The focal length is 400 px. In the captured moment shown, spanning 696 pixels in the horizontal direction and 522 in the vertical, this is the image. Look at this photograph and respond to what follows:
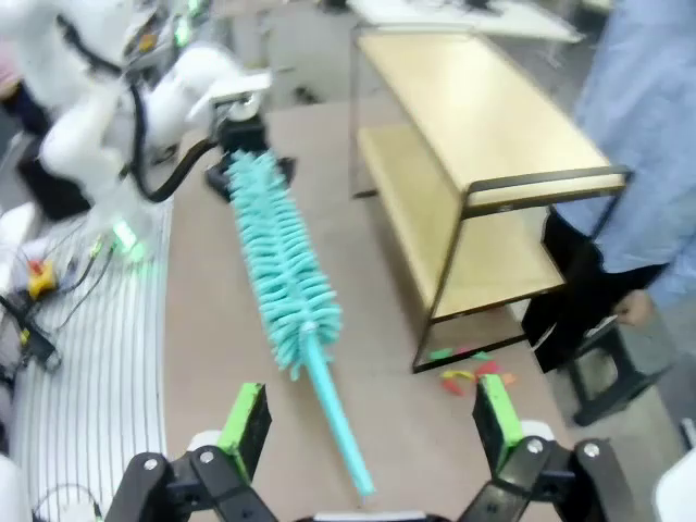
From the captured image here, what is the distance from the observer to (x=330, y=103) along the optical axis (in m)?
1.050

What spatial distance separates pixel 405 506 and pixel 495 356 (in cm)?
25.4

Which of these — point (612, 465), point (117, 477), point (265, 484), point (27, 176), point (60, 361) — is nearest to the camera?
point (612, 465)

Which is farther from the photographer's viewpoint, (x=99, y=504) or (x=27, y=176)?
(x=27, y=176)

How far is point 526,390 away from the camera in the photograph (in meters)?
0.510

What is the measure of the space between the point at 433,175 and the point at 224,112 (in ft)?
1.035

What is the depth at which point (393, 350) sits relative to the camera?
0.589 meters

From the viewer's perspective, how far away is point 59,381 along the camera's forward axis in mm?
766

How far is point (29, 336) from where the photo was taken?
70.6 centimetres

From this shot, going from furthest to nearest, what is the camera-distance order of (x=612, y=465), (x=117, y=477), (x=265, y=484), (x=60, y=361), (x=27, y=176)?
1. (x=27, y=176)
2. (x=60, y=361)
3. (x=117, y=477)
4. (x=265, y=484)
5. (x=612, y=465)

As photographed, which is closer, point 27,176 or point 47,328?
point 47,328

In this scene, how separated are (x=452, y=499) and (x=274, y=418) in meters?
0.275

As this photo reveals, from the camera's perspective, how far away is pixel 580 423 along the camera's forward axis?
115.5cm

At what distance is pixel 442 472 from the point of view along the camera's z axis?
465mm

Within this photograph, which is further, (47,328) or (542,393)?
(47,328)

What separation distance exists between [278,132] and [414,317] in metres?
0.645

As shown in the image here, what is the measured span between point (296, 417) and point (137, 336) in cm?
49.5

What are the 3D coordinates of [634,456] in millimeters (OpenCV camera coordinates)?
(1060, 656, 1020)

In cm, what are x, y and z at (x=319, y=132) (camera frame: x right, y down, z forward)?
(-4.6, -35.7, 97.0)

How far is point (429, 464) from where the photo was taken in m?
0.474

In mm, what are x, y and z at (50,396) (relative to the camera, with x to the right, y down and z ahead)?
(-684, 296, 742)

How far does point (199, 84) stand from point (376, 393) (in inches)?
21.72

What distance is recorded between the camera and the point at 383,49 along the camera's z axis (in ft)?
1.605
